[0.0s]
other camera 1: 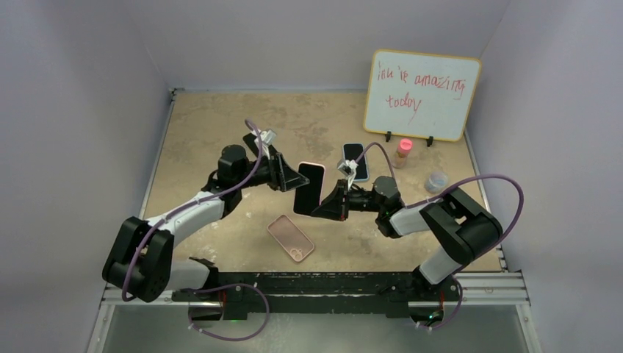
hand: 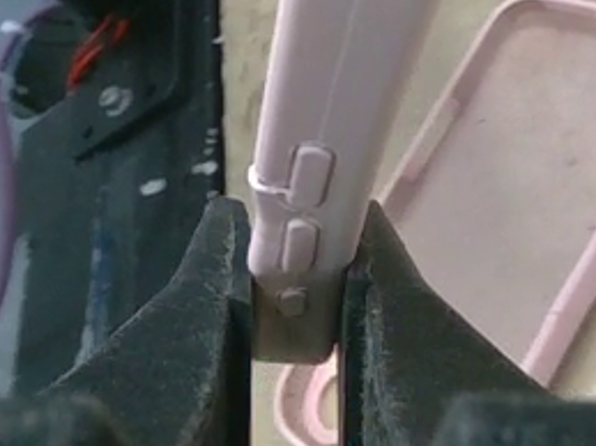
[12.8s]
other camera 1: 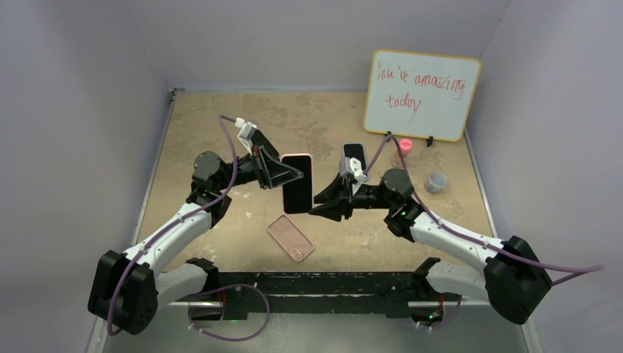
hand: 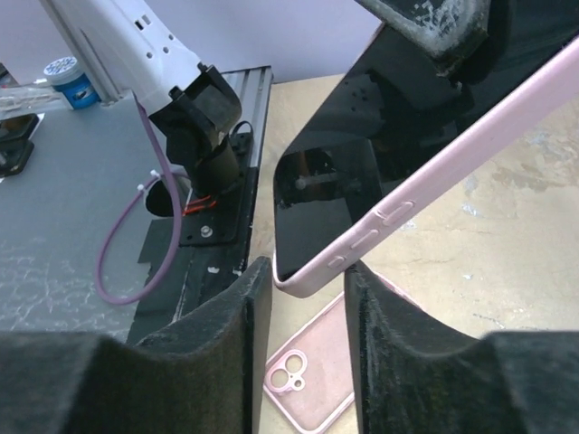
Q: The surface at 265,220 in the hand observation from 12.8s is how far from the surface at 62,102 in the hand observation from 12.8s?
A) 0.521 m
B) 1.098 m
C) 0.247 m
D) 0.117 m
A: A
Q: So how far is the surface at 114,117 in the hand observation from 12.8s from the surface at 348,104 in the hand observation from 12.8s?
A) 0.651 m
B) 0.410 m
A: A
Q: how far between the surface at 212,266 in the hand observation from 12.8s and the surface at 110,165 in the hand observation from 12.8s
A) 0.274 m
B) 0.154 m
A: A
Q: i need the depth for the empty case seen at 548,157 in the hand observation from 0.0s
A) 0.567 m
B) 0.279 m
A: B
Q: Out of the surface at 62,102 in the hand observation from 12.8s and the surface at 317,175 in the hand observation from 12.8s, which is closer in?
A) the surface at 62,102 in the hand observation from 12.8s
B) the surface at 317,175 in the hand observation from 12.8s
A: B
